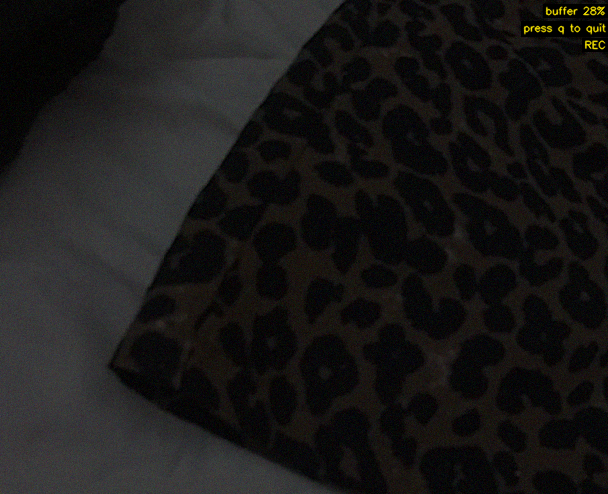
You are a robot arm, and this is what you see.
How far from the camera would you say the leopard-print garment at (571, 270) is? Roughly 25.3 centimetres
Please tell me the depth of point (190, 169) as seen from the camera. Roughly 24.5 centimetres
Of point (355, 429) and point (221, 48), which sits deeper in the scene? Point (221, 48)
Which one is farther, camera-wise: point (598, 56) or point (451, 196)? Point (598, 56)
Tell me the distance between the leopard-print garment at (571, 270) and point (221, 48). Roughly 18.1 centimetres
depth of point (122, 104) Roughly 25.0 centimetres
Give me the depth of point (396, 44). Roughly 28.1 centimetres
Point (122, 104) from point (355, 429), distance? Roughly 15.7 centimetres
